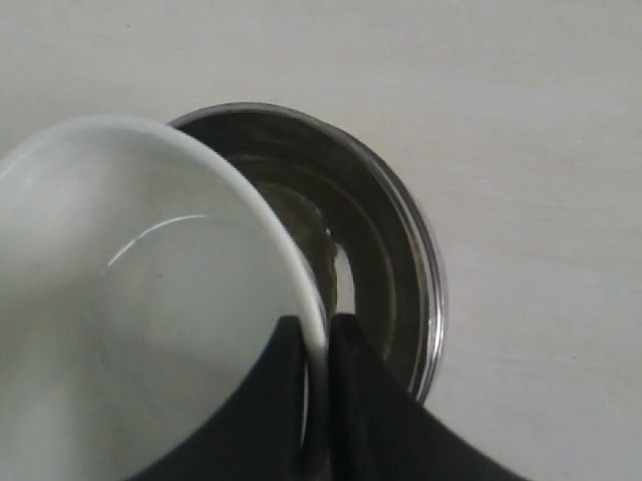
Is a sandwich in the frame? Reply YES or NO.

NO

Point to a white bowl.

x=140, y=300

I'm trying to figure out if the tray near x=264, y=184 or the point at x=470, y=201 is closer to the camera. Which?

Can't see any tray

